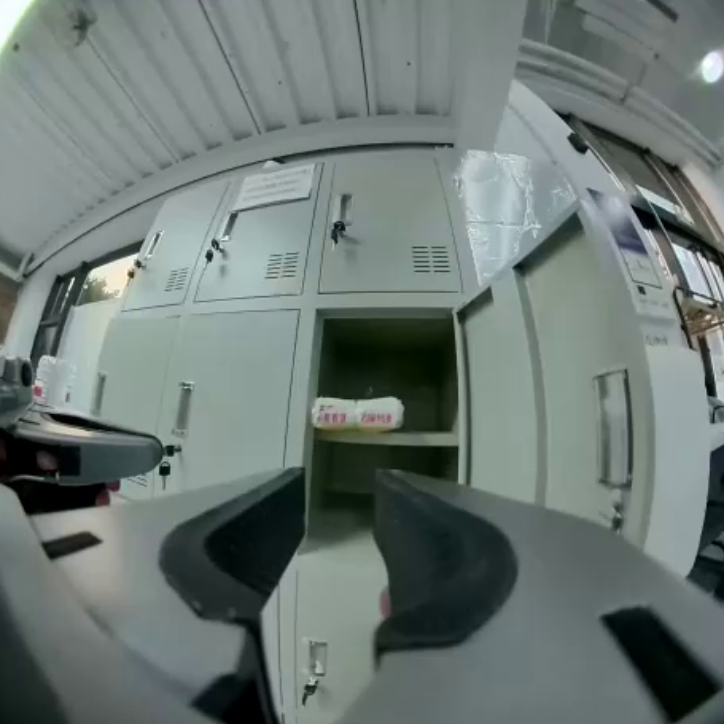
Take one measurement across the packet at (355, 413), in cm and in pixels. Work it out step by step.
True span ≈ 13.6 cm
Opposite edges: (312, 413), (403, 413)
Span in the image = 403 − 312 = 91 px
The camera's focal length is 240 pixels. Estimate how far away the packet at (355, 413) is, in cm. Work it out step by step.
Distance = focal length × true span ÷ span in the image = 240 × 13.6 ÷ 91 = 35.9 cm
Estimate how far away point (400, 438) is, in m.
0.38
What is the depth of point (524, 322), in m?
0.23
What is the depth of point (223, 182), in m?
0.60
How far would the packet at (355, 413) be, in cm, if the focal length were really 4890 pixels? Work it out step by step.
Distance = focal length × true span ÷ span in the image = 4890 × 13.6 ÷ 91 = 730.8 cm
